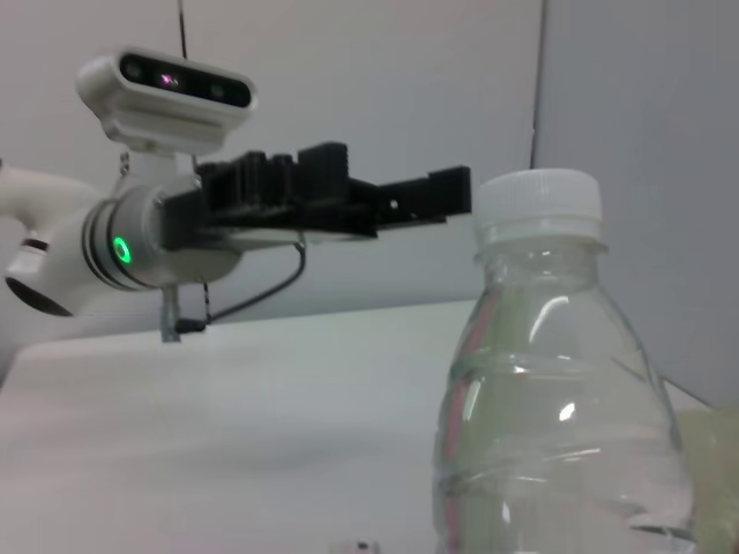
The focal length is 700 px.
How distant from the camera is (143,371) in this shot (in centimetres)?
67.3

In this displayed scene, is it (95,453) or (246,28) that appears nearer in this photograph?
(95,453)

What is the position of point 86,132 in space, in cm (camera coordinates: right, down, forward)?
(-29.1, -14.7, 70.5)

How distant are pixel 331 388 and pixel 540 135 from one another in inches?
16.44

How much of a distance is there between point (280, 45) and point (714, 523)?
0.598m

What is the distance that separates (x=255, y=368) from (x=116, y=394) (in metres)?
0.127

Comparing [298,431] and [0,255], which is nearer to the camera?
[298,431]

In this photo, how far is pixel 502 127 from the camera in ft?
2.769

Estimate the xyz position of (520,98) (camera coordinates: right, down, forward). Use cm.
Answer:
(17.1, -21.5, 83.9)

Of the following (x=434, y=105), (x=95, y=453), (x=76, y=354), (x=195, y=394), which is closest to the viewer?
(x=95, y=453)

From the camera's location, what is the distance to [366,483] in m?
0.494

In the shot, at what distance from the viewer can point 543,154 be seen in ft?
2.769

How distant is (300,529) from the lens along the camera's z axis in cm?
44.5

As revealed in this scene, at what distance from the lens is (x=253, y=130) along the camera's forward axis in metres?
0.770

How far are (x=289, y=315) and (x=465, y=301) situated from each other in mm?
221

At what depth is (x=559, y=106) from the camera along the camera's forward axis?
0.801m

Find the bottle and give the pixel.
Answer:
(554, 394)

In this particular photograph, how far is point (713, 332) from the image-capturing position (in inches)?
23.66
